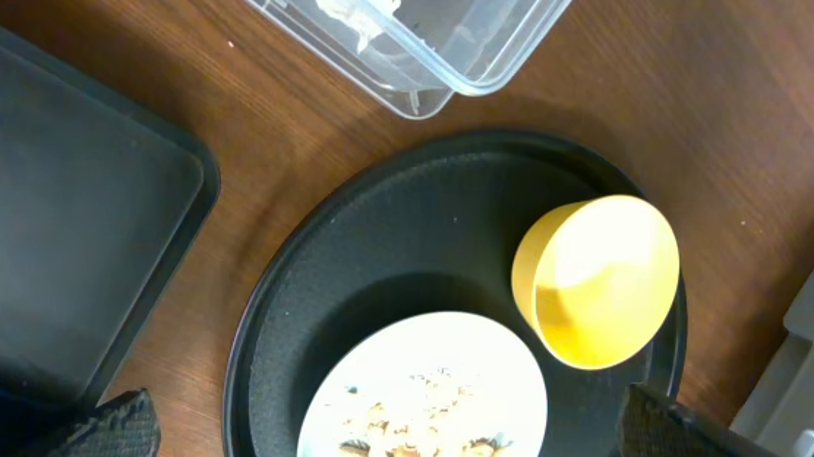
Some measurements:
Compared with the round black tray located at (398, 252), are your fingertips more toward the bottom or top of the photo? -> Bottom.
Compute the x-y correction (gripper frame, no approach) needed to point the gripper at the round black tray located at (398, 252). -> Right by 0.5 centimetres, down by 7.3 centimetres.
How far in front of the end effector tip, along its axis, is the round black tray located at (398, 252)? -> 21.3 centimetres.
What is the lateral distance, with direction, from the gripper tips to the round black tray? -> Right by 0.5 centimetres.
